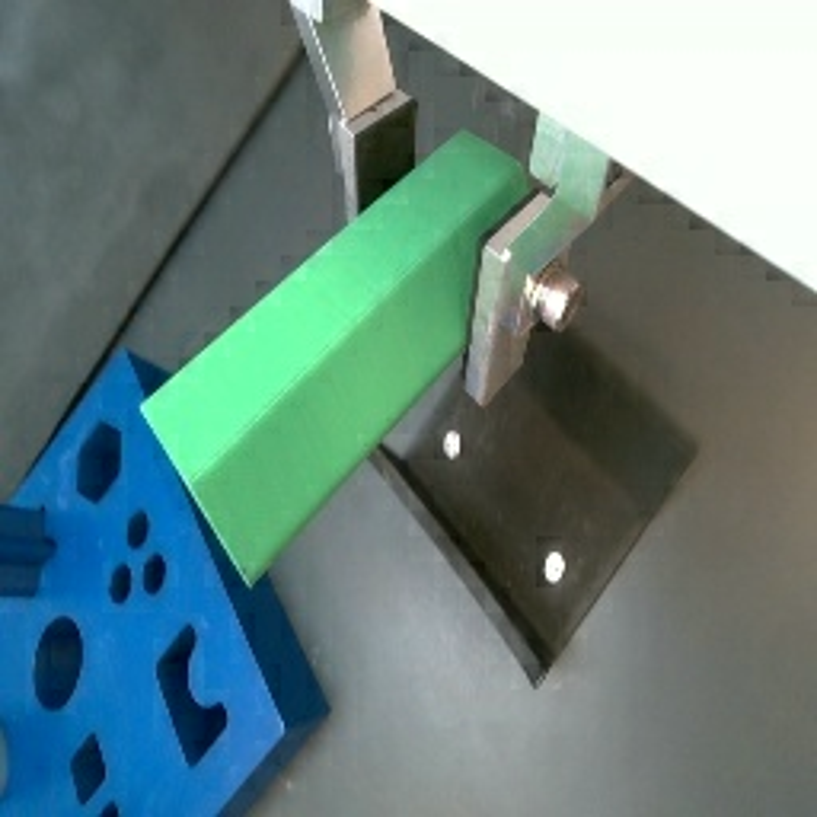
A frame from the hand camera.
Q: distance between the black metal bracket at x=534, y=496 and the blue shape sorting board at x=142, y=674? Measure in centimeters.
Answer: roughly 23.9 cm
